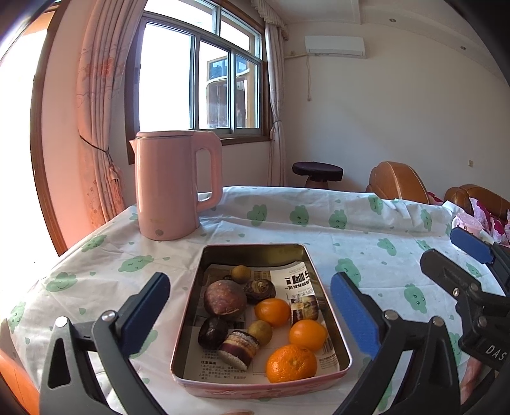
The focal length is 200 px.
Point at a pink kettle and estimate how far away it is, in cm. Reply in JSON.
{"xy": [175, 185], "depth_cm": 34.7}
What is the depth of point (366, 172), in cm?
214.6
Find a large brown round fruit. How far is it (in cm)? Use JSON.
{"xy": [225, 298], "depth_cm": 19.0}
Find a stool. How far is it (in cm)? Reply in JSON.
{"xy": [317, 169], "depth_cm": 194.4}
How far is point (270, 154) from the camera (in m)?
2.345
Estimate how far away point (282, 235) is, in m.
0.387
